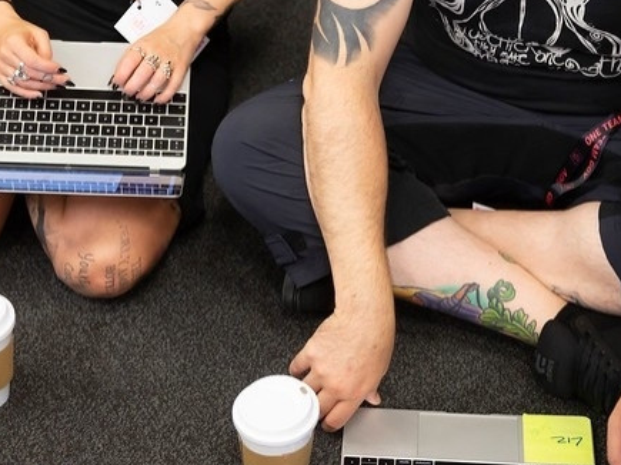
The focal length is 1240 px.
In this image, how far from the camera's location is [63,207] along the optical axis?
1844 millimetres

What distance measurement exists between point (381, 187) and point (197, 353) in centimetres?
38

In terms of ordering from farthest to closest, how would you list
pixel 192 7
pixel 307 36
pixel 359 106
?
pixel 307 36 > pixel 192 7 > pixel 359 106

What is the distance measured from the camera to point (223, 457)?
5.30 ft

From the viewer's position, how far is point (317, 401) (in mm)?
1445

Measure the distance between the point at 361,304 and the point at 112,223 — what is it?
0.46 meters

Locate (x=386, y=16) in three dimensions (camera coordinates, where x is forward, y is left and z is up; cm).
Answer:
(160, -10, 28)

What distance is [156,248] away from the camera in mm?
1851

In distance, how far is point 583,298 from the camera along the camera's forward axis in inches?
67.0

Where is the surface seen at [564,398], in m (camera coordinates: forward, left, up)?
(1.69, -0.35, -0.23)

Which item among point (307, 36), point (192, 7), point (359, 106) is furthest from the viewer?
point (307, 36)

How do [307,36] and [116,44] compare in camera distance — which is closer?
[116,44]

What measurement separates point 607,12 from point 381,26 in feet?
0.98

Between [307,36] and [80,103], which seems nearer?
[80,103]

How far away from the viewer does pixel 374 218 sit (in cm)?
159

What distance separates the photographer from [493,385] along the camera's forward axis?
1.72 m

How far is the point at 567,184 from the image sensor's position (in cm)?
177

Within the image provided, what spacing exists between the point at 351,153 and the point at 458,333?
1.19ft

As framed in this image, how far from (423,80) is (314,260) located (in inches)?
12.4

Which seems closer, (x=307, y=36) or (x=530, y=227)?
(x=530, y=227)

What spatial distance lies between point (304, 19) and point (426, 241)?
78cm

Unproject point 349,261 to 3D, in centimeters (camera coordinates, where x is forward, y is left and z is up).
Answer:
(157, -5, -4)

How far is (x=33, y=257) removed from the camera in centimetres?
190
